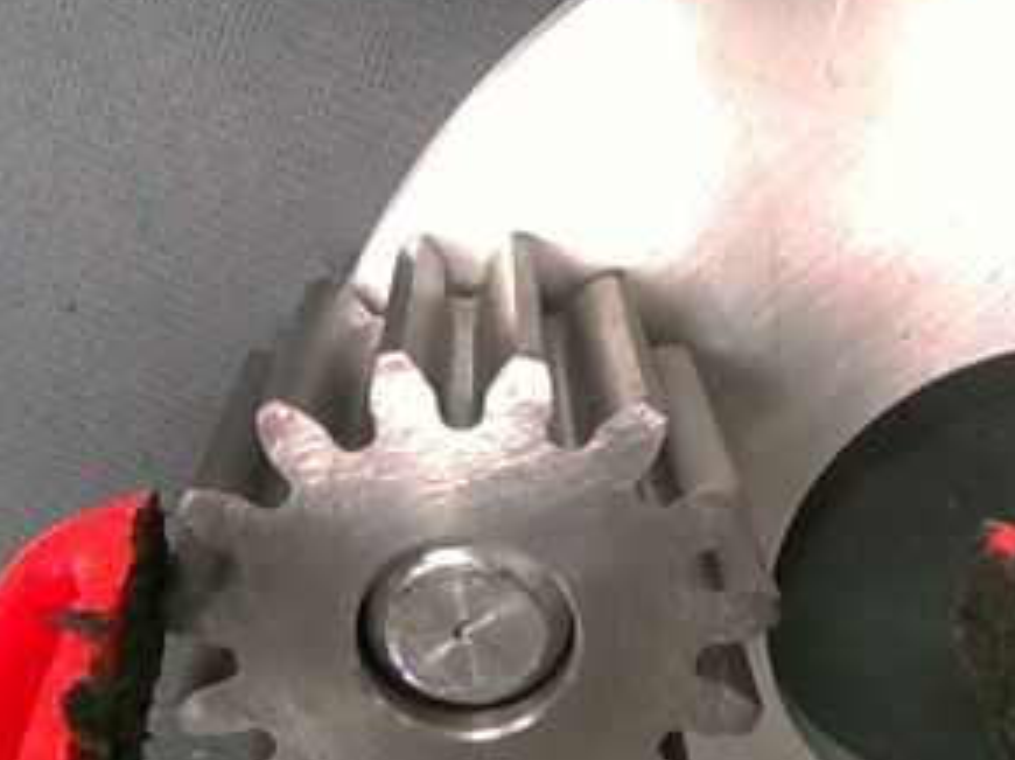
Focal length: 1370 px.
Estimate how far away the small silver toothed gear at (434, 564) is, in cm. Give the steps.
Physical size ≈ 3.7 cm
Opposite edges: (177, 590), (749, 534)
Apparent size = sqrt((749 - 177)^2 + (590 - 534)^2) = 575 px
Depth = focal length * physical size / apparent size = 1370 * 3.7 / 575 = 8.8 cm
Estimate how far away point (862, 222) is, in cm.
10.7
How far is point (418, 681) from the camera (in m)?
0.091
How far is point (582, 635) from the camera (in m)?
0.088
